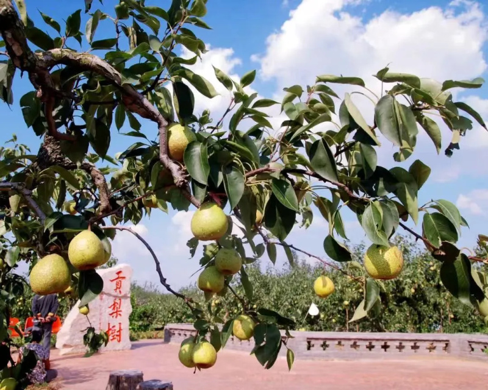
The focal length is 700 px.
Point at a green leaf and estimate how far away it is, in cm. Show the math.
Position in the image: (406, 191)
Opposite edges: (397, 166), (416, 223)
Span in pixels = √((416 - 397)² + (223 - 166)²) = 60 px
Actual span ≈ 12.4 cm
Distance from the camera = focal length × actual span / span in pixels = 700 × 12.4 / 60 = 144.7 cm
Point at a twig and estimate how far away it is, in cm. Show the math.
Position in the image: (155, 261)
Opposite edges: (120, 226), (192, 309)
Span in pixels = √((192 - 120)² + (309 - 226)²) = 110 px
Actual span ≈ 27.8 cm
Distance from the camera = focal length × actual span / span in pixels = 700 × 27.8 / 110 = 176.9 cm
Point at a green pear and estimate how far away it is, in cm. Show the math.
Position in the image: (86, 251)
Opposite edges: (83, 230), (88, 269)
Span in pixels = √((88 - 83)² + (269 - 230)²) = 39 px
Actual span ≈ 8.2 cm
Distance from the camera = focal length × actual span / span in pixels = 700 × 8.2 / 39 = 147.2 cm
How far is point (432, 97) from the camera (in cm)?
139.4
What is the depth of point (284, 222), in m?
1.51
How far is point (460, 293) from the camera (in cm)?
140.4
